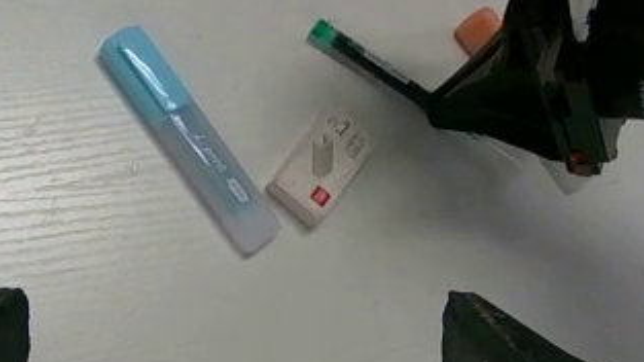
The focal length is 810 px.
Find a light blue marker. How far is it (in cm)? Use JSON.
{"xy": [188, 138], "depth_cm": 36.9}
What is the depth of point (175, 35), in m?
0.394
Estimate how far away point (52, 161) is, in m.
0.354
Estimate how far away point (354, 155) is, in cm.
40.9
